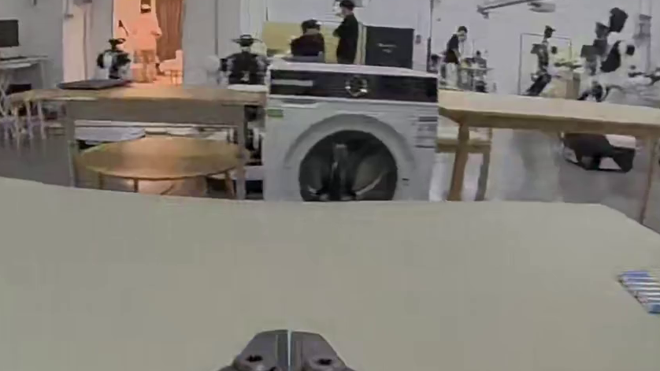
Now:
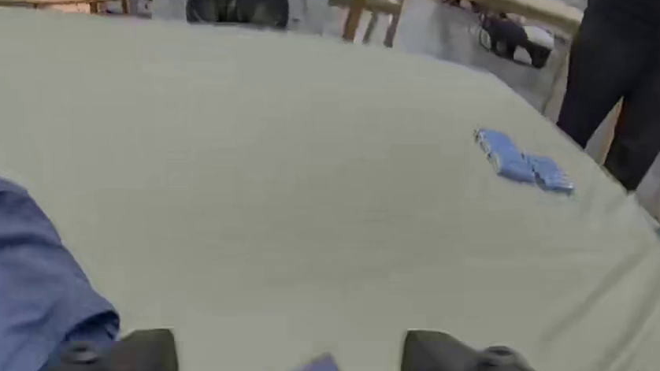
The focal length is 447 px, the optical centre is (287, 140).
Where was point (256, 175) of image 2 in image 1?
[451, 366]
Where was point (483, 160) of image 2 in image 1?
[632, 303]
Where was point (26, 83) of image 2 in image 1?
[190, 286]
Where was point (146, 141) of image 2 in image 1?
[338, 345]
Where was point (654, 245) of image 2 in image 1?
out of view
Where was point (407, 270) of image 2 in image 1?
out of view
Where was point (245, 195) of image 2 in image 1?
out of view
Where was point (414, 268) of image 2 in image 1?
out of view
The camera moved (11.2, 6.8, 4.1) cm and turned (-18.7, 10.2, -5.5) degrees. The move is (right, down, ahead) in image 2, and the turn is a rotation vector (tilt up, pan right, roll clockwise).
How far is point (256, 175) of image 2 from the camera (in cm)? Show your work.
Match in image 1: (451, 366)
Lens distortion: too large to triangulate
Estimated depth: about 48.0 cm
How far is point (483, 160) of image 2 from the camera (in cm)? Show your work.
Match in image 1: (632, 303)
Lens distortion: too large to triangulate
Estimated depth: about 62.3 cm
